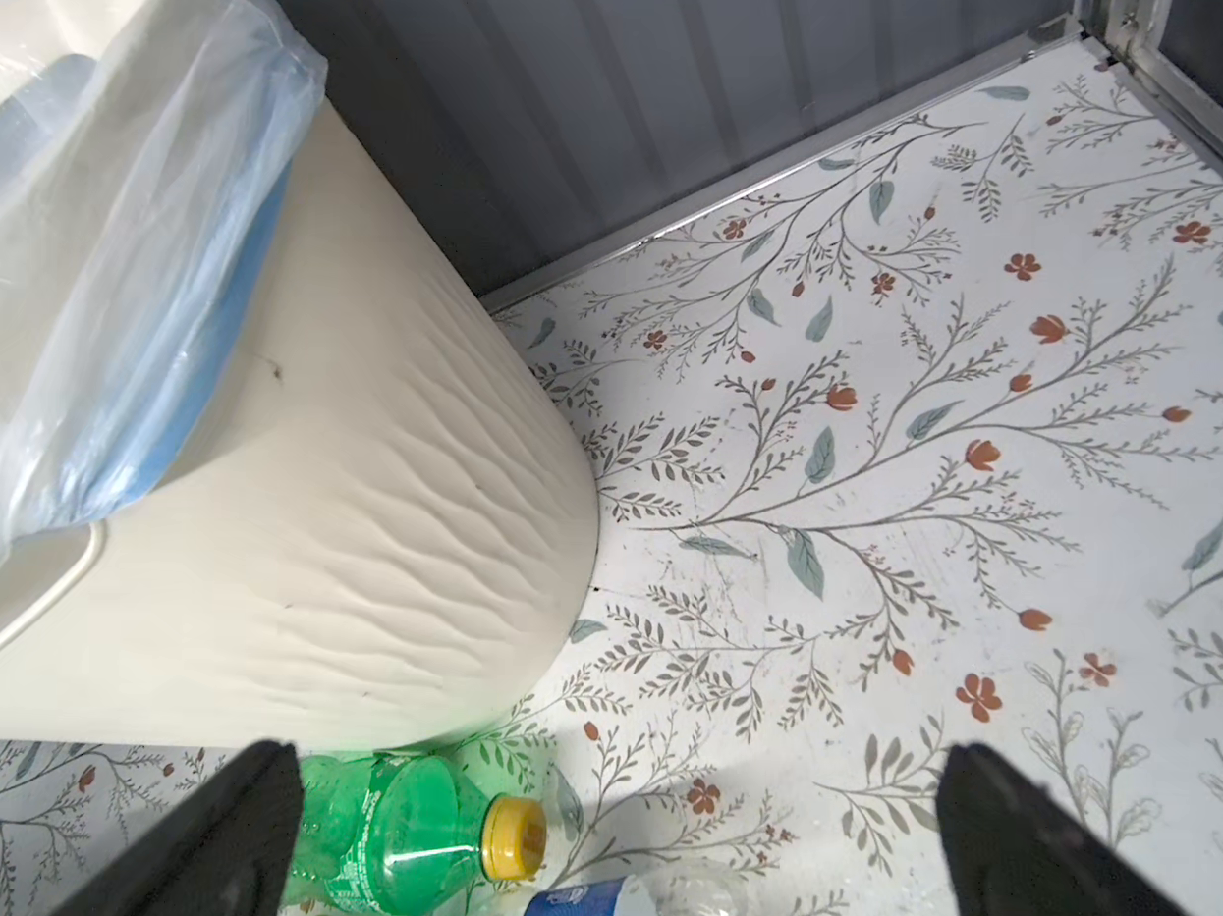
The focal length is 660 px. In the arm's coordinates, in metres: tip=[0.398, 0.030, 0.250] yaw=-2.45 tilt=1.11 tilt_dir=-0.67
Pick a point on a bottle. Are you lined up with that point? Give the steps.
Bottle: at (402, 831)
Going straight down, the gripper lands at: (834, 846)
Offset right in the image: about -0.180 m
Offset up in the image: about 0.008 m
Image right, in the arm's axes = (cos(yaw), sin(yaw)) = (cos(-2.45), sin(-2.45)) = (-0.770, -0.638)
Image up, in the arm's axes = (-sin(yaw), cos(yaw)) = (0.638, -0.770)
Move = offset right * image right + offset up * image up = -0.180 * (-0.770, -0.638) + 0.008 * (0.638, -0.770) = (0.144, 0.109) m
Target = tip + move = (0.398, 0.030) + (0.144, 0.109) = (0.542, 0.139) m
Length of the move = sqrt(0.144^2 + 0.109^2) = 0.181 m
Lined up (within 0.02 m)? 0.181 >= 0.02, so no
